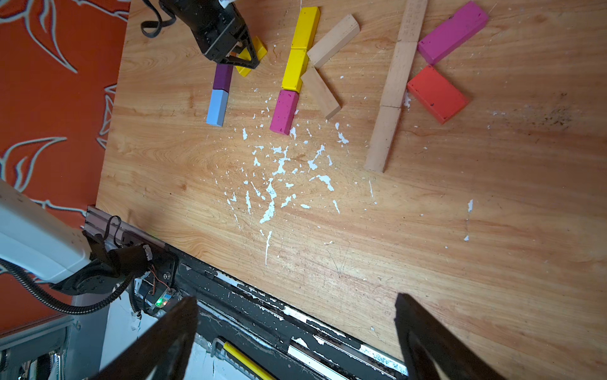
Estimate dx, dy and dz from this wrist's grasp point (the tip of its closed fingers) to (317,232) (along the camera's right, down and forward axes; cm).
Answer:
(2.8, 1.2, 21.2)

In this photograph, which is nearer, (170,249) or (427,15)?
(427,15)

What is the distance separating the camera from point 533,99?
218 millimetres

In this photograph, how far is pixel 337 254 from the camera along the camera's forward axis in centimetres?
29.2

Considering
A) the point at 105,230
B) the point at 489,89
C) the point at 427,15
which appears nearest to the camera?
the point at 489,89

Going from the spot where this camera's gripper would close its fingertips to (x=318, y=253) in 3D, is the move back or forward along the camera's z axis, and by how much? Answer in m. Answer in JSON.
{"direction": "forward", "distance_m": 0.208}

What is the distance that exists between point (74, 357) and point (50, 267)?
0.481 m

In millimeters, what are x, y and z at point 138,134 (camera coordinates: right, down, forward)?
(-391, -117, 524)

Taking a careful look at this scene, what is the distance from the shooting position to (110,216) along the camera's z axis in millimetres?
549

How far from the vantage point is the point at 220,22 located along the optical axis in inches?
12.23

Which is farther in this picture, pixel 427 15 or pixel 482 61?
pixel 427 15

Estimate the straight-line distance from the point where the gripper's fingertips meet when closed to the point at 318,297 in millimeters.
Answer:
226

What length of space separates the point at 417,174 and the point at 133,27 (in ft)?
2.540

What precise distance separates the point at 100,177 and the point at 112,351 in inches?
16.64

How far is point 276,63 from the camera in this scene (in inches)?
14.23

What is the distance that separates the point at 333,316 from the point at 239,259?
0.173 meters

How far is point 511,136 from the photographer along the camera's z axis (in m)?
0.223

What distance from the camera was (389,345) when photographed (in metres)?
0.256

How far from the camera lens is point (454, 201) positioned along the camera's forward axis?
0.787ft

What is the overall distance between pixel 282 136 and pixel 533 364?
369 mm

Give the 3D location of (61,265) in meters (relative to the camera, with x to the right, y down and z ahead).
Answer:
(-0.337, 0.106, 0.303)

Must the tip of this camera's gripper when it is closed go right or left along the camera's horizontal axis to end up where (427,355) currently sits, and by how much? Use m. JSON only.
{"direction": "right", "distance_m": 0.047}

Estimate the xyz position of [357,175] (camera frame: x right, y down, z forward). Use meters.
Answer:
(0.081, -0.013, 0.288)

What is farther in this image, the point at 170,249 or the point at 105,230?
the point at 105,230

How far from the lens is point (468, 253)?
0.757 ft

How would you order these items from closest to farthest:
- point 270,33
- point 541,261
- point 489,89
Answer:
point 541,261, point 489,89, point 270,33

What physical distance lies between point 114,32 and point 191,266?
2.134ft
